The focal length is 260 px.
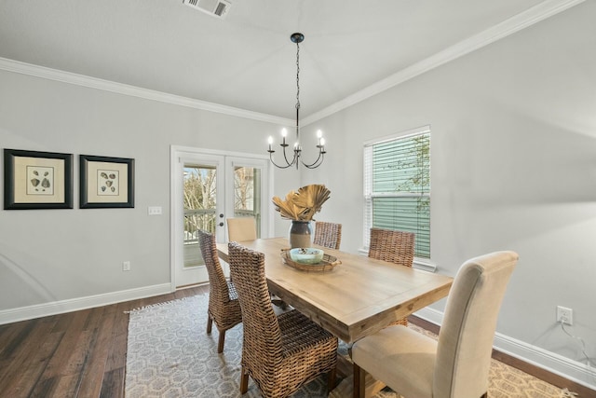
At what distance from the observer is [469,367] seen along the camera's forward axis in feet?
3.69

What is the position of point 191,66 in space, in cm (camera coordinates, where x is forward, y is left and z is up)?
(283, 117, 145)

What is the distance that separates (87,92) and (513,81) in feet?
14.6

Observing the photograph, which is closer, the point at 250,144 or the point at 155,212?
the point at 155,212

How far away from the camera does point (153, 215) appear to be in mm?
3520

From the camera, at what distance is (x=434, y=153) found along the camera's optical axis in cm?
272

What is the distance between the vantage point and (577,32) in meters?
1.85

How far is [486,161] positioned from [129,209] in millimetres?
4060

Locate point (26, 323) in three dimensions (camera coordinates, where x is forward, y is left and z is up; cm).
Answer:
(270, 285, -131)

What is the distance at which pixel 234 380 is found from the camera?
1.86m

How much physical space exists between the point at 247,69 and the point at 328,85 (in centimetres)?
105

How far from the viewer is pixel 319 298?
1362 millimetres

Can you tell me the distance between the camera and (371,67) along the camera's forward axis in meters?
2.87

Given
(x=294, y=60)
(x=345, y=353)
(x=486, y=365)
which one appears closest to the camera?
(x=486, y=365)

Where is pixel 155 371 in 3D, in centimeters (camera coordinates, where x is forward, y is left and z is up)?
(196, 108, -131)

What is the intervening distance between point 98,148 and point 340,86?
312 centimetres

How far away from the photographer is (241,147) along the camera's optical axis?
4.23 m

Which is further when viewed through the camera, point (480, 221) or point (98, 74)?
point (98, 74)

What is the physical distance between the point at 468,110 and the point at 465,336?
2.18 m

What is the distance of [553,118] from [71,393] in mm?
3980

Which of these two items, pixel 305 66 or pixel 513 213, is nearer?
pixel 513 213

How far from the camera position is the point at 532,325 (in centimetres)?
207

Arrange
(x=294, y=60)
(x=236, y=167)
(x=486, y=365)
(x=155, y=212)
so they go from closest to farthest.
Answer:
(x=486, y=365)
(x=294, y=60)
(x=155, y=212)
(x=236, y=167)
